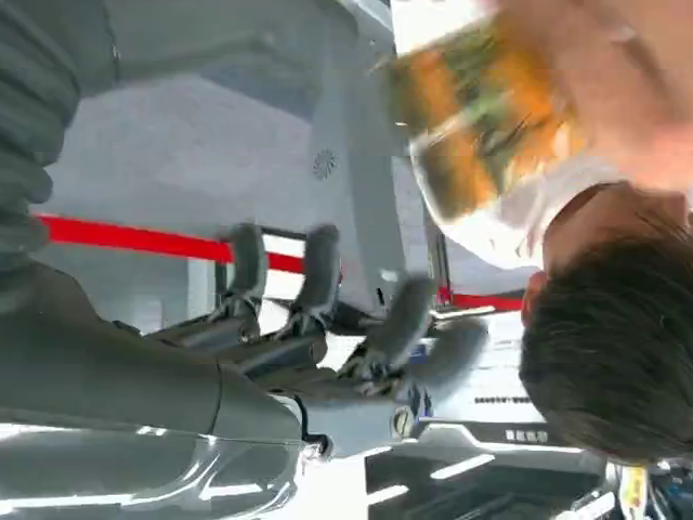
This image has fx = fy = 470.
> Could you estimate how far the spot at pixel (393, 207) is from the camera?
138 cm
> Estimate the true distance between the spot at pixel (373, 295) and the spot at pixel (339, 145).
44 cm
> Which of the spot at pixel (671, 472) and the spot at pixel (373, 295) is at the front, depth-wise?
the spot at pixel (373, 295)
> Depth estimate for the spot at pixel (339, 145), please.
135 cm
